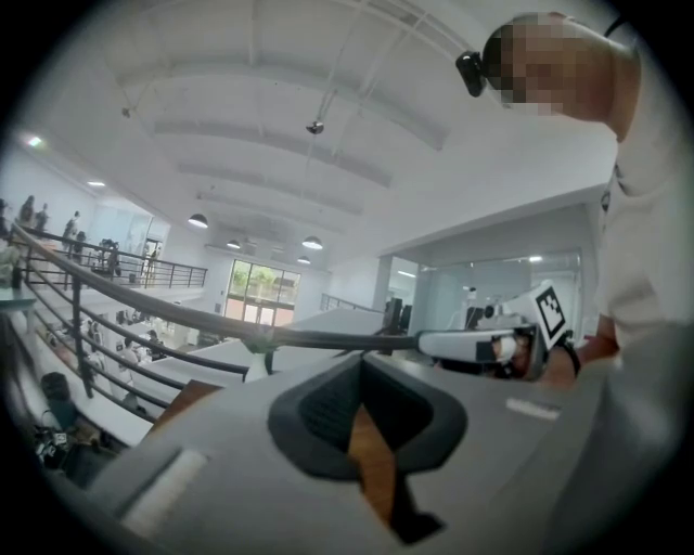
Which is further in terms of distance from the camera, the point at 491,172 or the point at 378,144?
the point at 378,144

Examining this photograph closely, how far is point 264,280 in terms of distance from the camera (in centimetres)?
652.8

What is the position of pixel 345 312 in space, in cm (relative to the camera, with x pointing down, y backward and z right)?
(60.0, -250.9, -14.3)

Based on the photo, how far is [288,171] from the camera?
3531 millimetres

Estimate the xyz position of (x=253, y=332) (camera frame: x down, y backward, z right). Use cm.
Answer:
(24.4, -60.3, -42.6)

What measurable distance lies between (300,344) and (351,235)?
16.497ft

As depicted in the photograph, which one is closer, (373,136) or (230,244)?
(373,136)

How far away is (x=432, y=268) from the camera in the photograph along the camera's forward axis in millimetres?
4596

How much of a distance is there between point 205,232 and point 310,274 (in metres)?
5.021

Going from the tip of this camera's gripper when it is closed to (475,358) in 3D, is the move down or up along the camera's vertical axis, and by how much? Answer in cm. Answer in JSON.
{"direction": "down", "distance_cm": 3.2}

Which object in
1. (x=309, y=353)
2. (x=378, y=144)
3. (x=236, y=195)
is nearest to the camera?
(x=309, y=353)

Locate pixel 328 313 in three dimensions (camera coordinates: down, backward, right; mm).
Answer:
(592, -2394, -397)

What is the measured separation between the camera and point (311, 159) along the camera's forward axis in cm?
308.1

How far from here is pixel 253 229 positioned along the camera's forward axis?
6164mm

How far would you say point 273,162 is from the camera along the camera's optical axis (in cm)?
317.5

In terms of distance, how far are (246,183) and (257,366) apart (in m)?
4.973

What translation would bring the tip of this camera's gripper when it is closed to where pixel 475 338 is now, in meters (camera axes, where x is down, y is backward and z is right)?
(0.012, -0.029, 0.115)

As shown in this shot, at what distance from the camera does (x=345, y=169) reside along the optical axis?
10.169 ft

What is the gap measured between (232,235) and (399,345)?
26.265ft

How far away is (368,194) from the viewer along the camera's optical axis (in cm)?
413.0

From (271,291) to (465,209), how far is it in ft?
23.439

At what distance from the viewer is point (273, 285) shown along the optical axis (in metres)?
6.621

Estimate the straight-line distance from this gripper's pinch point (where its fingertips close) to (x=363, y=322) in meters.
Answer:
2.613

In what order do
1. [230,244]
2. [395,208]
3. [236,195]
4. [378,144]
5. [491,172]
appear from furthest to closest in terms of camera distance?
[230,244]
[236,195]
[395,208]
[378,144]
[491,172]

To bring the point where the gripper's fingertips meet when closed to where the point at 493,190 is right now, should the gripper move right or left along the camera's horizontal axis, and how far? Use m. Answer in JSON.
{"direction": "right", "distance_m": 1.421}

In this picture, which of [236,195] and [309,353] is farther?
[236,195]

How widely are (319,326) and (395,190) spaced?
3.107 m
